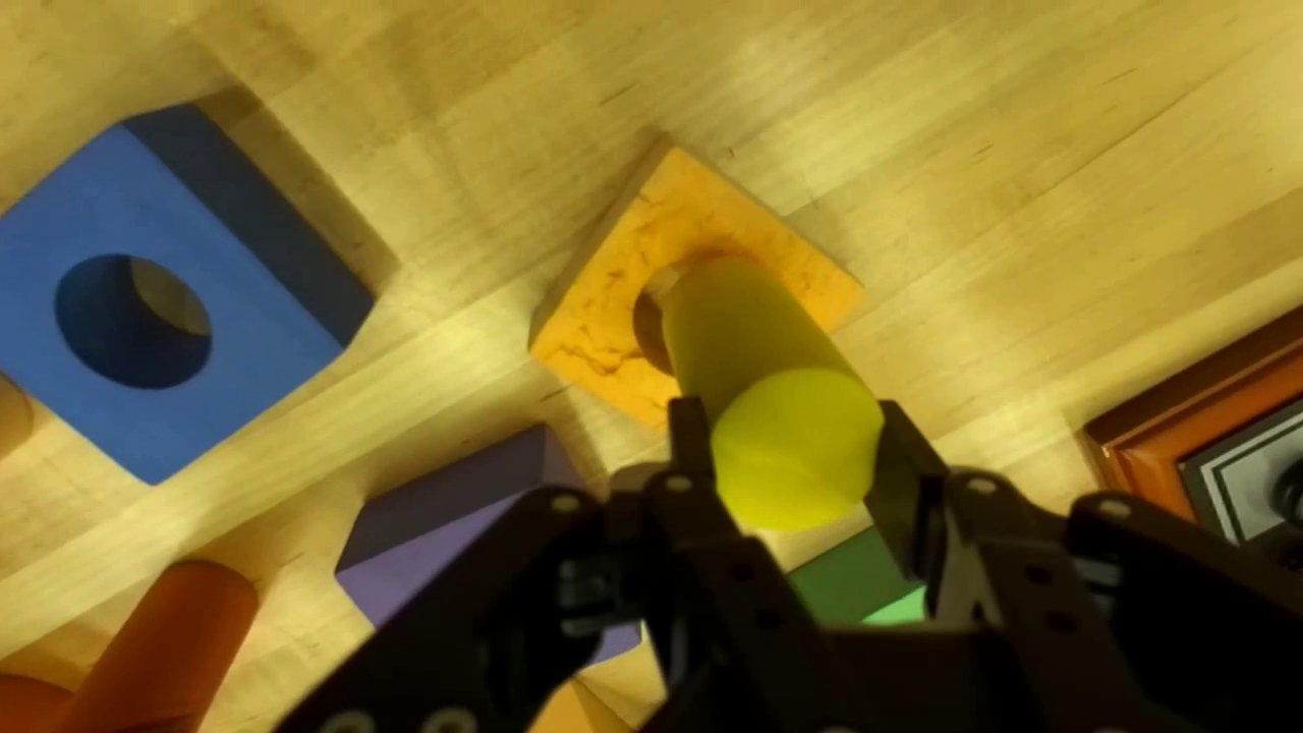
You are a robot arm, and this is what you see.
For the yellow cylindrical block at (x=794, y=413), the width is 0.030 meters.
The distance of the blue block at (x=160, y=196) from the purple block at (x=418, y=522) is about 0.116 meters.
